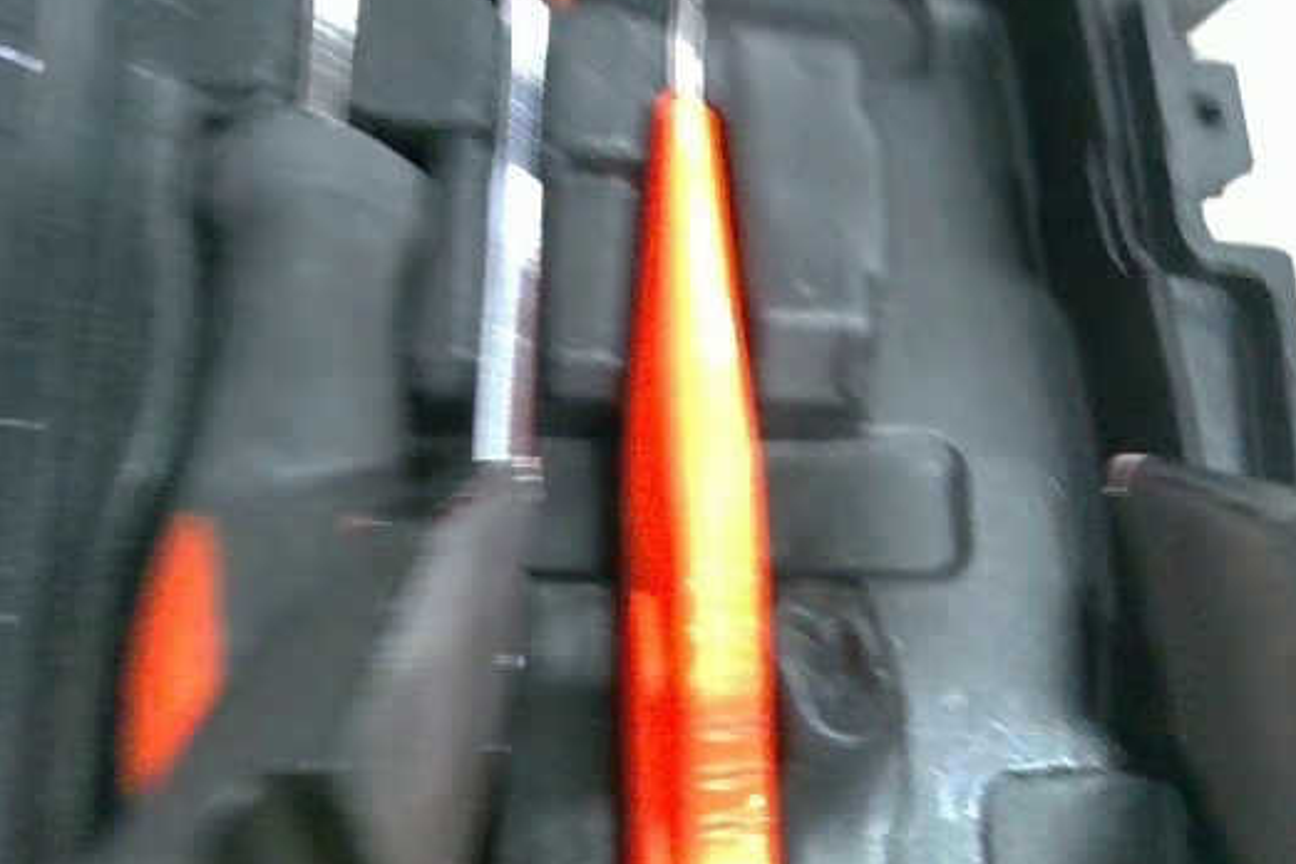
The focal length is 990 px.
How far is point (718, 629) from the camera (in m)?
0.104
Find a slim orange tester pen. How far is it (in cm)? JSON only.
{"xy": [693, 564], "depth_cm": 10.5}
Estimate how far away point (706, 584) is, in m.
0.105
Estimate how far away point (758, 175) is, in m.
0.120
